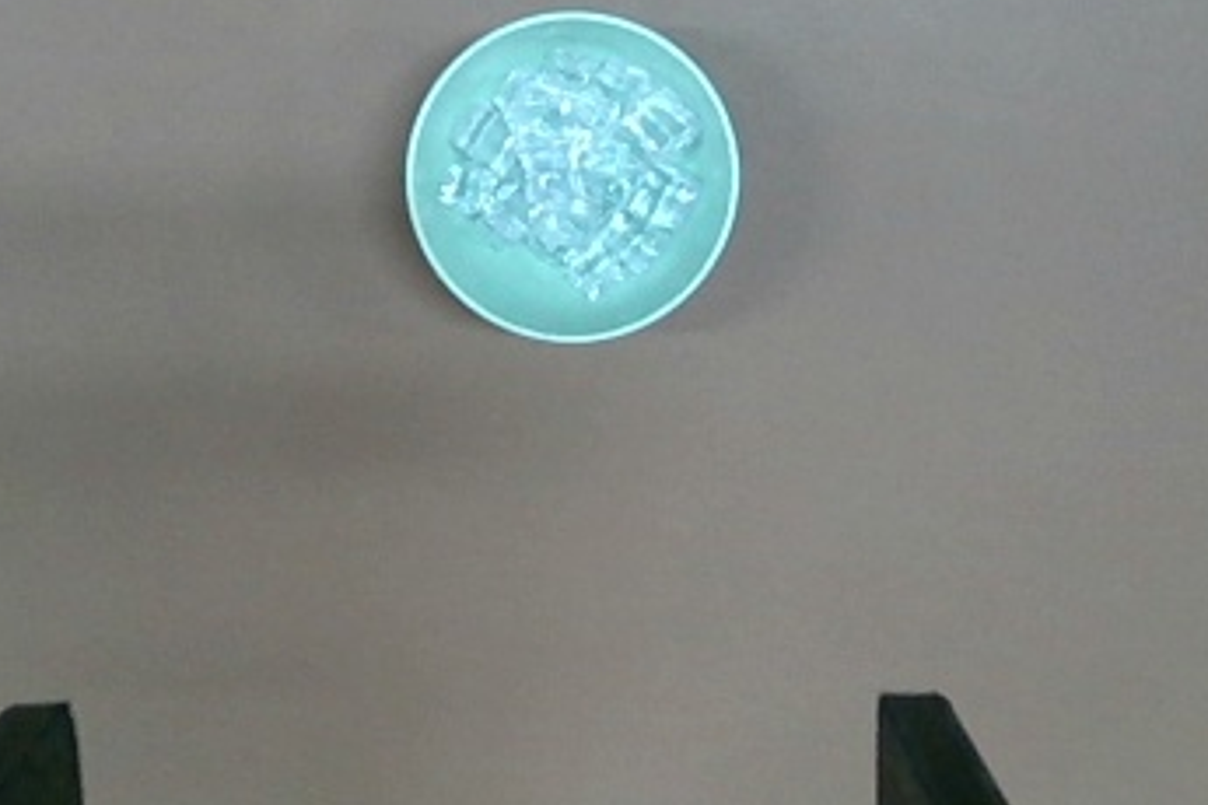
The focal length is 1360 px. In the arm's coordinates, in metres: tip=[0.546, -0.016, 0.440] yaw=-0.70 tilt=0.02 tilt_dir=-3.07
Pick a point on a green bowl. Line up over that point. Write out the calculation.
Green bowl: at (509, 285)
Where the gripper would land: (549, 239)
Error right in the picture ≈ -0.017 m
Error up in the picture ≈ -0.018 m
Picture right, in the arm's axes = (cos(yaw), sin(yaw)) = (cos(-0.70), sin(-0.70)) = (0.765, -0.644)
Picture up, in the arm's axes = (-sin(yaw), cos(yaw)) = (0.644, 0.765)
Move = error right · picture right + error up · picture up = -0.017 · (0.765, -0.644) + (-0.018) · (0.644, 0.765) = (-0.025, -0.003) m
Goal = tip + move = (0.546, -0.016) + (-0.025, -0.003) = (0.521, -0.019) m
Length of the move = √((-0.025)² + (-0.003)²) = 0.025 m
Lined up already (within 0.02 m)? 0.025 ≥ 0.02, so no
